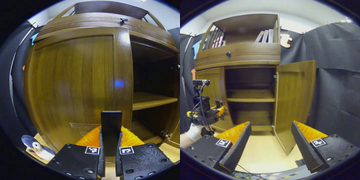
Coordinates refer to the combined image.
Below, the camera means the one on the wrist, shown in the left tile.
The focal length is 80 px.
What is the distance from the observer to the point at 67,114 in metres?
0.151

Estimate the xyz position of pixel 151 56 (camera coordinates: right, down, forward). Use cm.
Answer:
(26.3, -17.5, 24.9)

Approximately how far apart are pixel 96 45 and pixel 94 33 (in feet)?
0.111

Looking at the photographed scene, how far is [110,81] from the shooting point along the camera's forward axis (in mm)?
127

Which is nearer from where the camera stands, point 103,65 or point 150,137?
point 103,65

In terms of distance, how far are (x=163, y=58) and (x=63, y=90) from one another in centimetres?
40.9

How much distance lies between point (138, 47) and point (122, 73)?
173 mm

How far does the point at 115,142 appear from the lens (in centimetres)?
7.5

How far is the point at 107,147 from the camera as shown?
0.067 m

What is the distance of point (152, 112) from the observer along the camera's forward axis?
334 mm

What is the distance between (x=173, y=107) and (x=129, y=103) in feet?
0.913

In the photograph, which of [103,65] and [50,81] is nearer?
[103,65]

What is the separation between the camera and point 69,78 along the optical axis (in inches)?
5.53

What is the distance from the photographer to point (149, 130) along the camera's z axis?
32.3cm

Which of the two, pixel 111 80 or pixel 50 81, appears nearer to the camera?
pixel 111 80

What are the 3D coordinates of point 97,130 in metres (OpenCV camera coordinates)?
(0.008, 0.076, 0.116)

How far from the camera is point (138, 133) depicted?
33.1 cm
